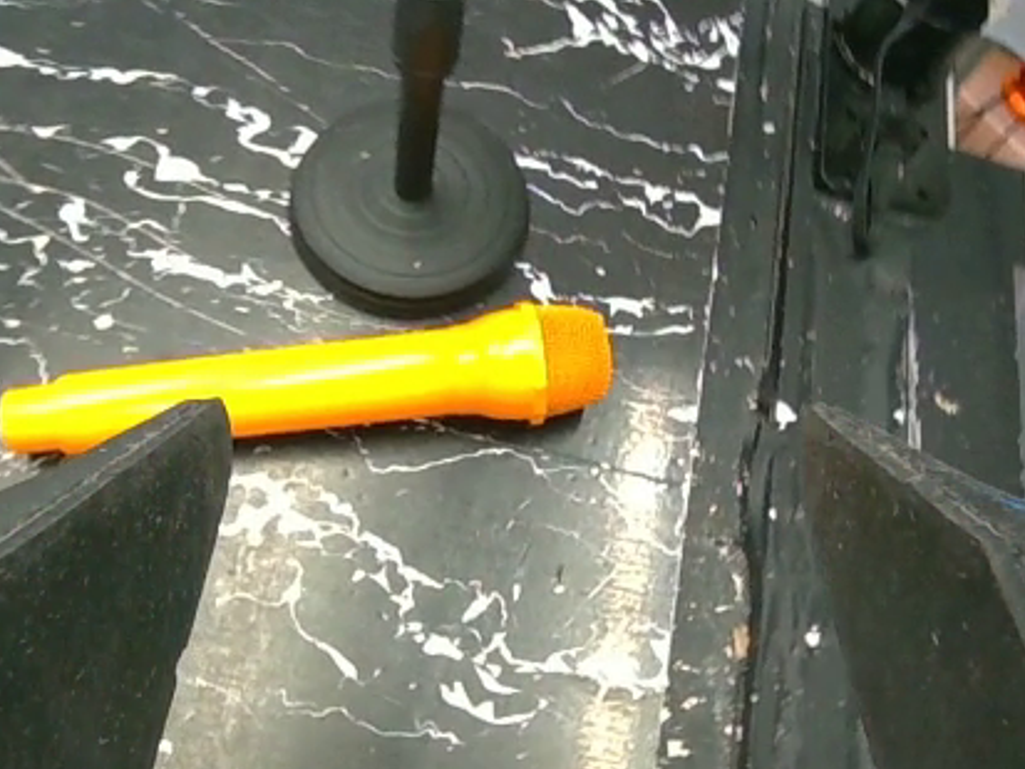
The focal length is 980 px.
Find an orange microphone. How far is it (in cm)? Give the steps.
Position in the image: (529, 363)
Edges: (1, 397), (610, 358)
Apparent size = sqrt((610 - 1)**2 + (397 - 358)**2) = 610 px
True size ~ 23.3 cm
Distance = focal length * true size / apparent size = 980 * 23.3 / 610 = 37.4 cm
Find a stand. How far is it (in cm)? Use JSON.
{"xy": [408, 202], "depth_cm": 43.1}
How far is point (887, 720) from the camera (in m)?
0.115
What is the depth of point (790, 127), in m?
0.515
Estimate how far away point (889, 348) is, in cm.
46.2
